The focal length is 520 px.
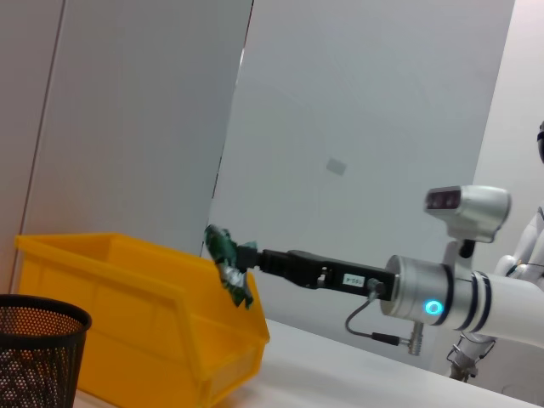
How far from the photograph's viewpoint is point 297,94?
33.58 inches

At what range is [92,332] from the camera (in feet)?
1.510

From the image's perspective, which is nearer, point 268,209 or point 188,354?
point 188,354

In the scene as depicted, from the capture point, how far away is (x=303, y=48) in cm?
85.1

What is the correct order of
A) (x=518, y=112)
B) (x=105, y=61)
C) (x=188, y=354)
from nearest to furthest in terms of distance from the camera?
(x=188, y=354) < (x=105, y=61) < (x=518, y=112)

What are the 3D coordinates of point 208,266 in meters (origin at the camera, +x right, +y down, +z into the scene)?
(-0.062, 0.066, 0.557)

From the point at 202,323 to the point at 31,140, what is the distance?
251 mm

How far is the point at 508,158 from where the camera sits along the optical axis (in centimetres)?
226.7

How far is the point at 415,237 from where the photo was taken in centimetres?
79.4

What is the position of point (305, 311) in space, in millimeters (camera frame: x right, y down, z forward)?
(64, 172, 842)

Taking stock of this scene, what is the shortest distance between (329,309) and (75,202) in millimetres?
436

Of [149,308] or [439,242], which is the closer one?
[149,308]

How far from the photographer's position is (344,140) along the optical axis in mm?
829

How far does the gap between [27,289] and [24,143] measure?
13.8cm

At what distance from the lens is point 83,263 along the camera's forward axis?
0.460m

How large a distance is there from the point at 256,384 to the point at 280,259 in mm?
153

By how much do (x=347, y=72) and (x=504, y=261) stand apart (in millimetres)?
1443

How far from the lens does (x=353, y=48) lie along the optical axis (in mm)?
826

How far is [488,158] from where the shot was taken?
2290 mm

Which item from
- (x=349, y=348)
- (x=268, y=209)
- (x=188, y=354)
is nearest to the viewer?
(x=188, y=354)

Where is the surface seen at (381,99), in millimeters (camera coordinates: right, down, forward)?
(180, -166, 812)

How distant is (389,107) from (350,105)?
0.061m

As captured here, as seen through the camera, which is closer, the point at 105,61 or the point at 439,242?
the point at 105,61
